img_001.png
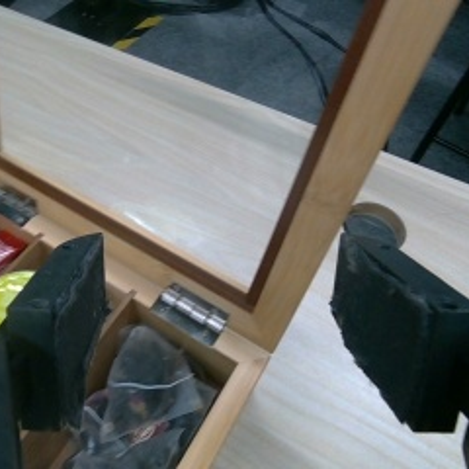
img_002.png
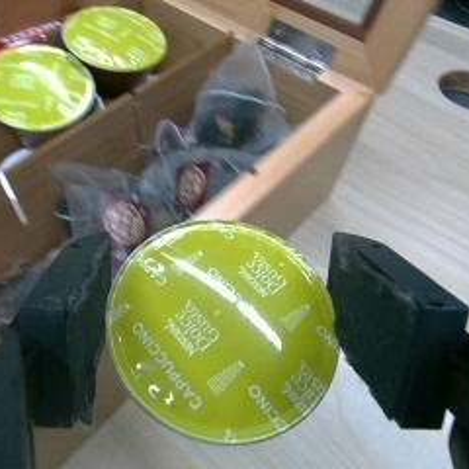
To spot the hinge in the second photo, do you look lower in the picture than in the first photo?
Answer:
no
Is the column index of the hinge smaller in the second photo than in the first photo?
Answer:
no
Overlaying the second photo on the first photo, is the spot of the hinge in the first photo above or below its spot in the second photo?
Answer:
below
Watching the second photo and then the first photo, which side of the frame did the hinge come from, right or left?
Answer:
right
